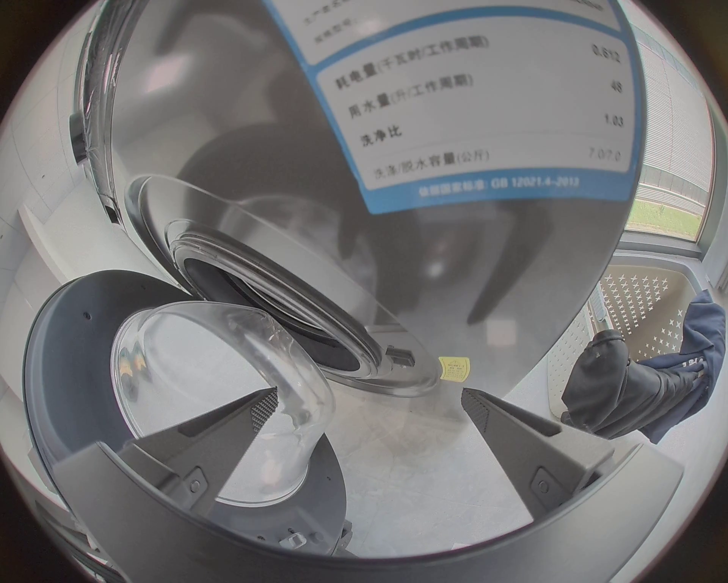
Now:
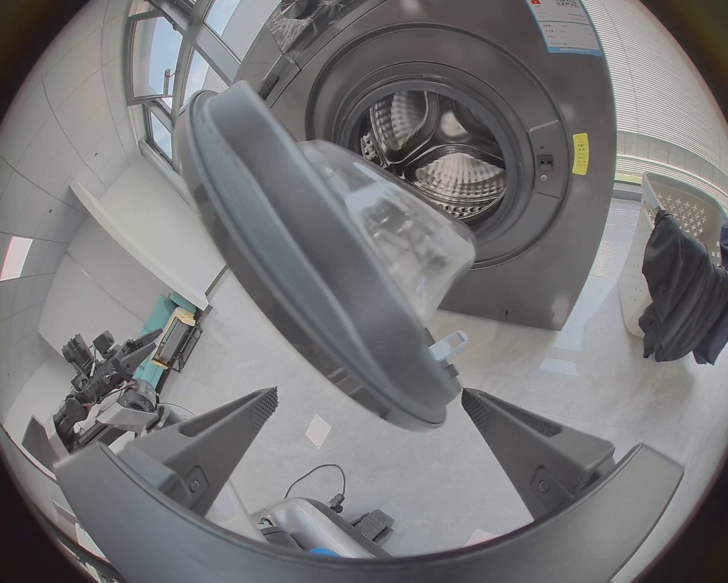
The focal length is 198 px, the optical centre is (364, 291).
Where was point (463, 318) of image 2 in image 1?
[374, 404]
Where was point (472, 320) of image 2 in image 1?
[382, 406]
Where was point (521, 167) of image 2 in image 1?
[368, 357]
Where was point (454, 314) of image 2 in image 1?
[365, 398]
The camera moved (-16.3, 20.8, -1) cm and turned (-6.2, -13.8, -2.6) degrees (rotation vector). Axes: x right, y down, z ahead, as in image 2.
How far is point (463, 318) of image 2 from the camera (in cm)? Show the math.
In image 1: (374, 404)
Lens distortion: too large to triangulate
Depth ≈ 59.5 cm
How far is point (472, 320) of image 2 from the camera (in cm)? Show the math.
In image 1: (382, 406)
Lens distortion: too large to triangulate
Depth ≈ 57.7 cm
